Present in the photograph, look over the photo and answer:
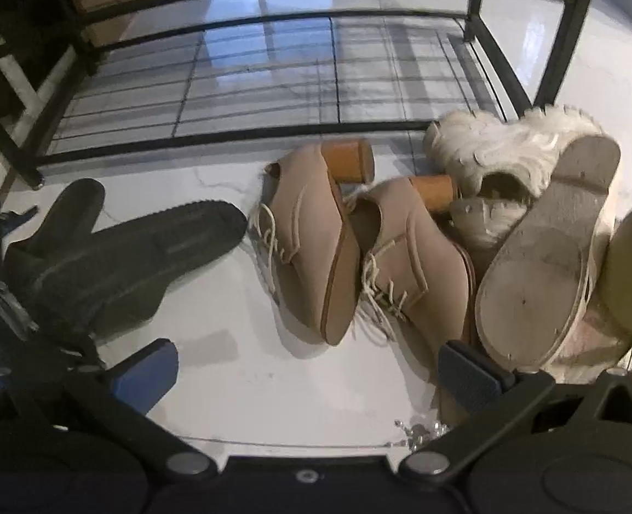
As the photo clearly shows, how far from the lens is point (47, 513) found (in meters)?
0.04

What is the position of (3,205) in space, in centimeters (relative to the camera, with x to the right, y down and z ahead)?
(-53.9, -8.7, 55.3)

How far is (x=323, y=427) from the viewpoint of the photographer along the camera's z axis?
373mm

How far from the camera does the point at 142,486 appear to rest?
0.158ft

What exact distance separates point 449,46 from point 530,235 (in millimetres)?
492

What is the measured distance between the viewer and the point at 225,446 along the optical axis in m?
0.37

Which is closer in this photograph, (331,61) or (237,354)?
(237,354)

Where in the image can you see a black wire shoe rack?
(306, 53)

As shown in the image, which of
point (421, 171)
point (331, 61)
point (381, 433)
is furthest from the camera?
point (331, 61)

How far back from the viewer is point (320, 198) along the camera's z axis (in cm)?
42.0

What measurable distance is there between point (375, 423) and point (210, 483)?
352mm

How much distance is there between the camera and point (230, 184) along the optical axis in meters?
0.53

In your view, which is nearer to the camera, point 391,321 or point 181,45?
point 391,321

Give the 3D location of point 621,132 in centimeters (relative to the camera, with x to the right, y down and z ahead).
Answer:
(53.3, -21.3, 54.1)

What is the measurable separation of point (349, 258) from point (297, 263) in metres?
0.05

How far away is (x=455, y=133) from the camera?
44.0 cm

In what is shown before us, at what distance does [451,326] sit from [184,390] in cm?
27.5

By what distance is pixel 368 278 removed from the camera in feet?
1.33
